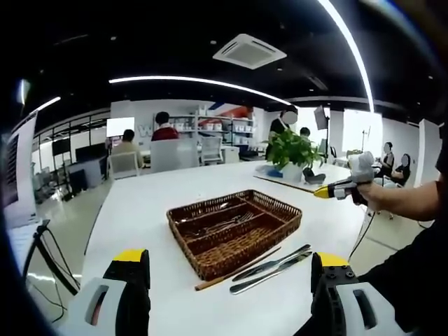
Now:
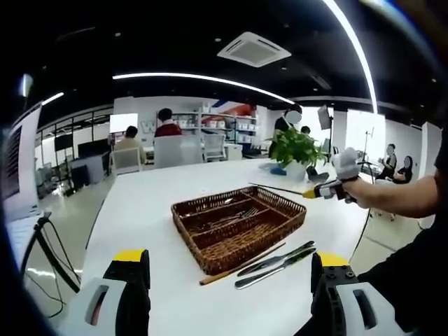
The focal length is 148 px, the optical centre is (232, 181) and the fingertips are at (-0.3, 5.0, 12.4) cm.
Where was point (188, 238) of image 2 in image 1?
[183, 244]
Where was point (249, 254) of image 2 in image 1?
[244, 259]
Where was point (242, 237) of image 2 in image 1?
[237, 242]
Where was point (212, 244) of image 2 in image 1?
[207, 250]
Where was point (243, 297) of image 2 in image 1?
[239, 302]
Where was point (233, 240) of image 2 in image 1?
[228, 245]
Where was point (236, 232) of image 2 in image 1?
[231, 237]
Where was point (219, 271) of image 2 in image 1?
[215, 276]
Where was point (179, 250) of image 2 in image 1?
[175, 255]
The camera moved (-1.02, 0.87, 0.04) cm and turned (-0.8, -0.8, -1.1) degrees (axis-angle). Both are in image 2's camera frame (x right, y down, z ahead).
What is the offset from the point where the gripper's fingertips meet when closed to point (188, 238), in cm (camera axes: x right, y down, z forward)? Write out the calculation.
Same point in image 1: (183, 244)
Lens distortion: small
With the camera's turn undone = (183, 244) rotated by (0.8, 0.8, 1.1) degrees = (184, 240)
Disparity in x = 184 - 188 = -4 px, too small to triangulate
Depth by eye ~ 29.1 cm
Right of the camera ~ -9.3 cm
Down from the camera ~ 12.2 cm
Offset = (right, down, depth) - fingertips = (-9.3, 12.2, 29.1) - (-0.3, 5.0, 12.4) = (-9.0, 7.2, 16.7) cm
Between the fingers? no
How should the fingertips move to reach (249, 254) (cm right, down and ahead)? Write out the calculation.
Same point in image 1: (244, 259)
Lens distortion: small
With the camera's turn undone = (244, 259) rotated by (0.8, 0.8, 1.1) degrees = (245, 257)
Disparity in x = 245 - 249 = -4 px, too small to triangulate
Depth by eye ~ 28.8 cm
Right of the camera ~ 3.7 cm
Down from the camera ~ 15.6 cm
Offset = (right, down, depth) - fingertips = (3.7, 15.6, 28.8) - (-0.3, 5.0, 12.4) = (4.0, 10.6, 16.4) cm
Between the fingers? no
